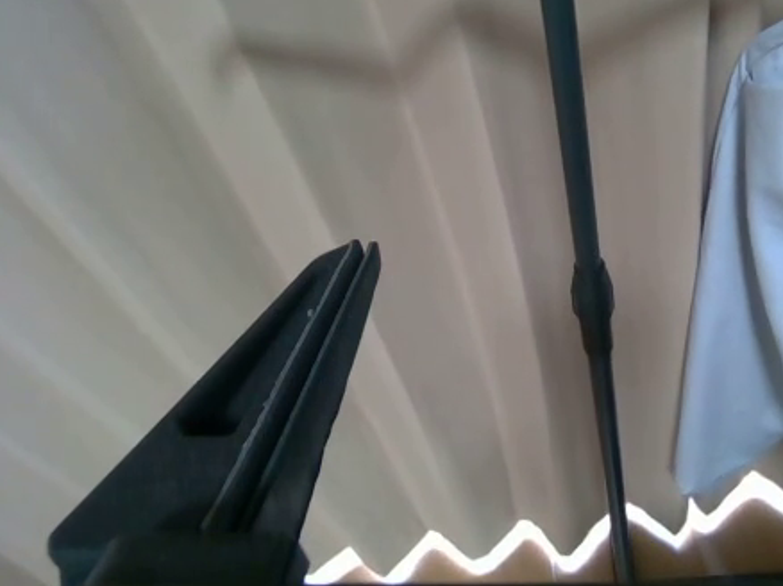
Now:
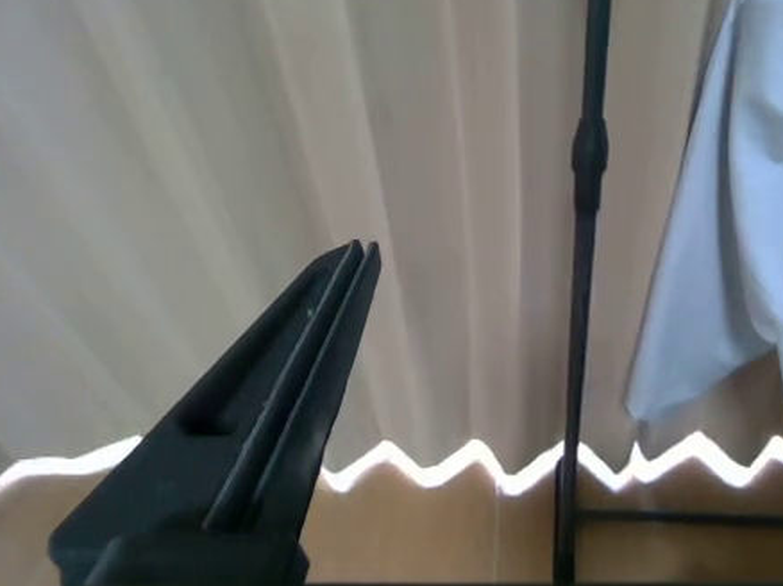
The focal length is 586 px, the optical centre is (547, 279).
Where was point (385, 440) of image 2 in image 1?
[430, 531]
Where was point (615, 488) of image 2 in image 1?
[677, 546]
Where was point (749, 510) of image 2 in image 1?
out of view
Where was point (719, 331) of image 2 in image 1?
[764, 401]
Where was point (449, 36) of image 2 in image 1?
[417, 170]
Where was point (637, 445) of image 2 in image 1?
[692, 501]
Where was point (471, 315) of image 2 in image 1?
[495, 416]
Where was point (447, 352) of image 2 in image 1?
[477, 452]
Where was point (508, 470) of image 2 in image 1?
[562, 551]
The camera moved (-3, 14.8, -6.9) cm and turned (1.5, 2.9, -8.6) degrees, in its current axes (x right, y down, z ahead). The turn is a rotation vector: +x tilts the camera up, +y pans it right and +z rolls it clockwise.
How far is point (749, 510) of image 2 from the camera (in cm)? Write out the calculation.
In image 1: out of view, so can't triangulate
Depth by eye: about 113.7 cm
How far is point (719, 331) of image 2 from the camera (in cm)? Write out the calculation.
In image 1: (764, 401)
Lens distortion: small
With the camera's turn undone = (764, 401) rotated by (-1.5, -2.9, 8.6) degrees = (711, 444)
Shift in y = 444 - 331 = 113 px
Pixels from centre = 444 - 279 = 165 px
Depth = (focal length * move down - pixels from centre * move ahead) / shift = (586 * 14.8 - 165 * (-6.9)) / 113 = (8672.8 - (-1138.5)) / 113 = 9811.3 / 113 = 86.8 cm
